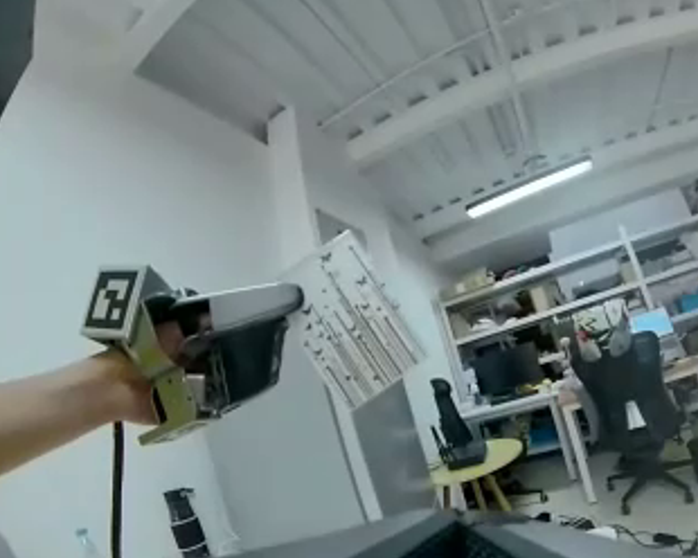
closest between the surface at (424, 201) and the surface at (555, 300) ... The surface at (555, 300)
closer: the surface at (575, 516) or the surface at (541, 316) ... The surface at (575, 516)
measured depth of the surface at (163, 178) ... 1.50 metres
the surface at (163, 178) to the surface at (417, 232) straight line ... 2.93 metres
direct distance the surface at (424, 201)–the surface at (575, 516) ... 3.25 metres
